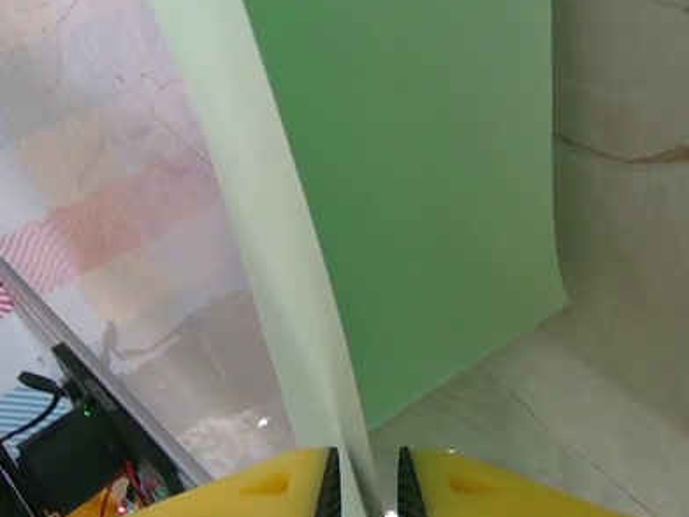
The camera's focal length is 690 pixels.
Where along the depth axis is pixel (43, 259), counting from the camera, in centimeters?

Close to 43.8 cm.

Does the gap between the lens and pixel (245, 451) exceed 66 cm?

No

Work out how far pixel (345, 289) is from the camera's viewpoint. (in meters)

The depth is 0.085 m.

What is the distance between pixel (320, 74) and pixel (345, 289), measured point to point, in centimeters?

approx 2.7 cm

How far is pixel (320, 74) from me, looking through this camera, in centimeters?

7.0 cm or so.

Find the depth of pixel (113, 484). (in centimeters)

Looks like 53.7 cm.

